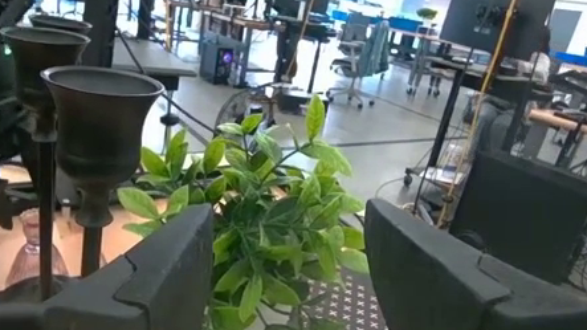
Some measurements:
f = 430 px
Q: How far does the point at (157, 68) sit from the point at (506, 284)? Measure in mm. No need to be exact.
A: Around 1149mm.
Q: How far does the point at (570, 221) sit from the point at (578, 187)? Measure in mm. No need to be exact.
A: Around 176mm.
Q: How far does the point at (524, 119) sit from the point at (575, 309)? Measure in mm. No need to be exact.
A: Around 3054mm.
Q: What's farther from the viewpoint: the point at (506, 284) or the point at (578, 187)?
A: The point at (578, 187).
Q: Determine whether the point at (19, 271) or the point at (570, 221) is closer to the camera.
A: The point at (19, 271).
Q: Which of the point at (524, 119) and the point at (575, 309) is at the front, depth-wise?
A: The point at (575, 309).
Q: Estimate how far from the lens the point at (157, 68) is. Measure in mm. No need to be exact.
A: Around 1110mm.
